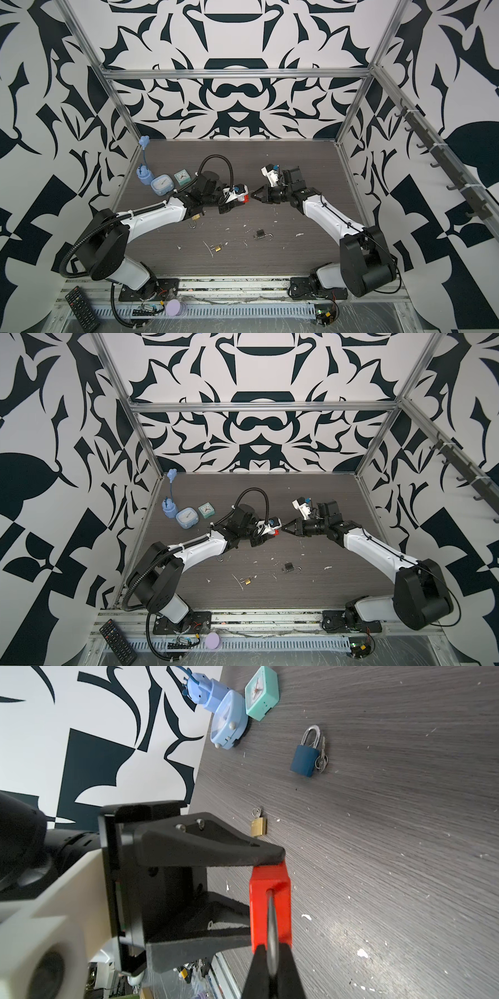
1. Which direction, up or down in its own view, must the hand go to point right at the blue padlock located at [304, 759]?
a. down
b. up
b
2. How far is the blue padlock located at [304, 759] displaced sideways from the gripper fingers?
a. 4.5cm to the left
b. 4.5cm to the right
b
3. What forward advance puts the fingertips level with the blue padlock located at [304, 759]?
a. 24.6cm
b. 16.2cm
a
